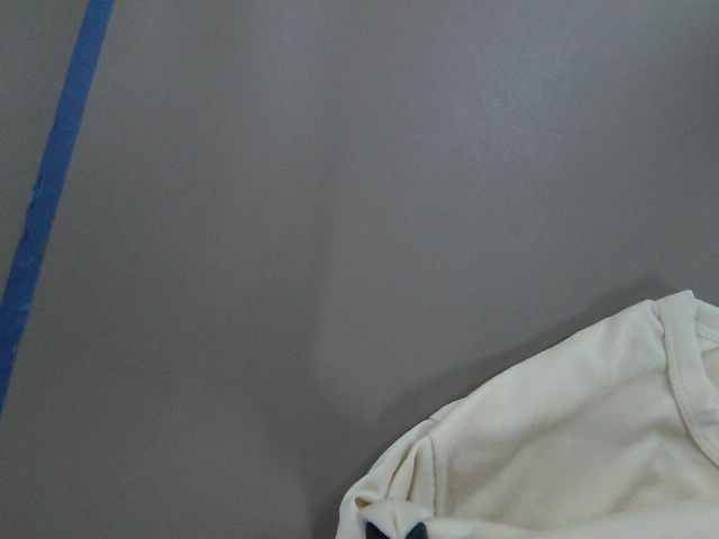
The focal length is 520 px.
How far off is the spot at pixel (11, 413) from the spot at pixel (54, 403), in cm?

Best guess: 1.4 centimeters.

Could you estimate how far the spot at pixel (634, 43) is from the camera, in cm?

It's 26.8 centimeters away.

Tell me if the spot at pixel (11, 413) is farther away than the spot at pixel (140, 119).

No

